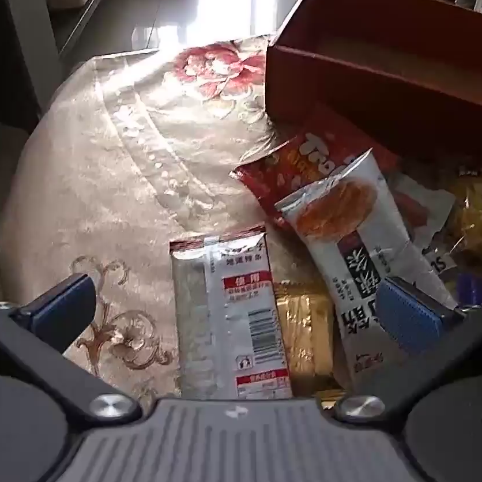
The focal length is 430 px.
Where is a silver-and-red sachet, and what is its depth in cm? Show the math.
Location: (226, 308)
Opposite edges: (177, 329), (277, 312)
Size in pixels = √((277 − 177)² + (329 − 312)²) = 101 px
Real size ≈ 5.7 cm
Depth = focal length × real size / size in pixels = 430 × 5.7 / 101 = 24.3 cm
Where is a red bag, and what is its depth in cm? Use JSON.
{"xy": [290, 165], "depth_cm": 29.5}
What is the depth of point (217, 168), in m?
0.322
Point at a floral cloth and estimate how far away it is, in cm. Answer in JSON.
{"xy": [129, 147], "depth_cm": 33.7}
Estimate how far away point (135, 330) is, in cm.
23.7
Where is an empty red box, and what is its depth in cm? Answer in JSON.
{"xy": [416, 90], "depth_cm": 27.6}
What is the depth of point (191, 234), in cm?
28.3
